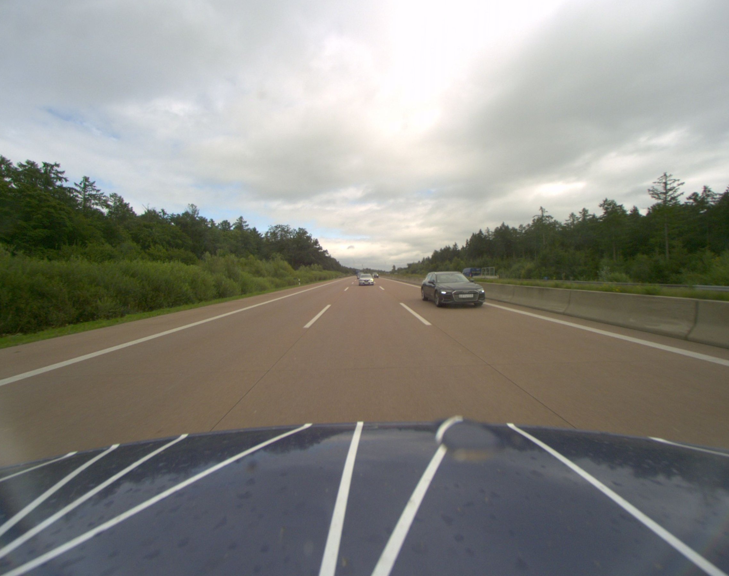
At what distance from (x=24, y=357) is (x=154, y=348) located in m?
2.70

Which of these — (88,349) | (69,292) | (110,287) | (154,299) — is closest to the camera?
(88,349)

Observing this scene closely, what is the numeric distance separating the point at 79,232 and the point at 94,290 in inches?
2744

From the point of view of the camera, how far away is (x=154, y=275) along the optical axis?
17917 mm

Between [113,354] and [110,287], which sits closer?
[113,354]

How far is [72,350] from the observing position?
23.3 feet

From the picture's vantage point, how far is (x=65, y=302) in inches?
475

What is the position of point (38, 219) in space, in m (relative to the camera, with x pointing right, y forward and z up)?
(-61.66, 54.07, 12.98)

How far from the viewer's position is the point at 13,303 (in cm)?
1042

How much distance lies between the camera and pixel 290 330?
8780 mm

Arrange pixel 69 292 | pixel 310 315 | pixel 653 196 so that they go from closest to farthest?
pixel 310 315 → pixel 69 292 → pixel 653 196

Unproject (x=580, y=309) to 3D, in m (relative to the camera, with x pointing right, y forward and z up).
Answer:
(6.51, 8.95, -0.64)

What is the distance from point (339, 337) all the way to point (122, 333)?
7.08 meters

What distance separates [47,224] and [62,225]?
8.55 m

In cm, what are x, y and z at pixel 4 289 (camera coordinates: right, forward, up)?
(-1280, 1027, -5)

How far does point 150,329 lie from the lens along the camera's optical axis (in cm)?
969

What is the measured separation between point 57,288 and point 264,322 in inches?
376

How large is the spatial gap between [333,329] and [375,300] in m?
8.71

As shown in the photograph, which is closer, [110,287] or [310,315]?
[310,315]

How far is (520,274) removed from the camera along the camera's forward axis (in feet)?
251

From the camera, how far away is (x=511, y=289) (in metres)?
13.2

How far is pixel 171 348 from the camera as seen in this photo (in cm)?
695

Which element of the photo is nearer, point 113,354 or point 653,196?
point 113,354
